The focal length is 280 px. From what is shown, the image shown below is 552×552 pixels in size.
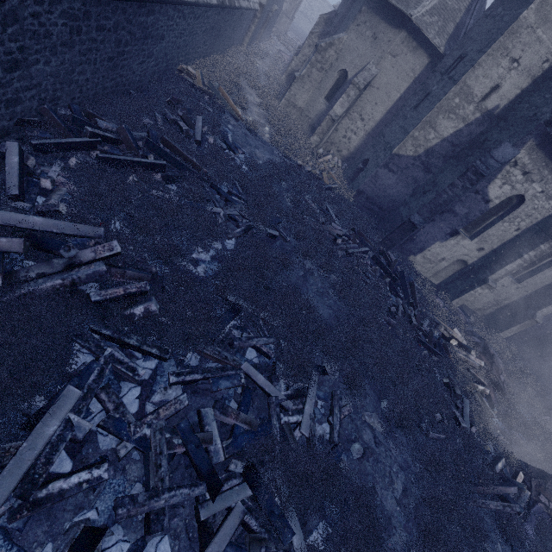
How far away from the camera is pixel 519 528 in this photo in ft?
23.2

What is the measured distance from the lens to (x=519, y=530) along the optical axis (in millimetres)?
7043

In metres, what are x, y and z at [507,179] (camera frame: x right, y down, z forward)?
(9.56, -3.97, 11.40)

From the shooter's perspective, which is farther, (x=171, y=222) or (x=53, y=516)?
(x=171, y=222)

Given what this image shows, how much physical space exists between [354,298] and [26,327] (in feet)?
25.8

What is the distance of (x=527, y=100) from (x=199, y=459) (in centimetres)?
1629

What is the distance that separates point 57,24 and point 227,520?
8.91m

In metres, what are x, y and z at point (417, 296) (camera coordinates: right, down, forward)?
(5.92, 0.85, 11.59)

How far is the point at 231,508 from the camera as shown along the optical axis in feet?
13.3

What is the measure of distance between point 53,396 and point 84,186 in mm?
4086

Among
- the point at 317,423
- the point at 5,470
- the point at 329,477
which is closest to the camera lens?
the point at 5,470

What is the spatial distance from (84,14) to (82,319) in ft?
20.3

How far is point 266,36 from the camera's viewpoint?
30.4 meters

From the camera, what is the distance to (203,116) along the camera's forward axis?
35.0 ft

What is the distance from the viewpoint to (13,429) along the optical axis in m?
3.19

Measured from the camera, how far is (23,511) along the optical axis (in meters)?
2.96

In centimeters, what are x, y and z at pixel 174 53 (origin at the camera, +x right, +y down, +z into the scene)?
(-396, -871, 1078)

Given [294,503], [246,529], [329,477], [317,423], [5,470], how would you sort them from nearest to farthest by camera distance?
[5,470] < [246,529] < [294,503] < [329,477] < [317,423]

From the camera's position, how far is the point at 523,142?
10.4 metres

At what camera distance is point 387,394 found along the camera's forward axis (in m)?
7.46

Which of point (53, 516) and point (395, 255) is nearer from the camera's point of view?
point (53, 516)

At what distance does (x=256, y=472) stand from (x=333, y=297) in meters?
5.54
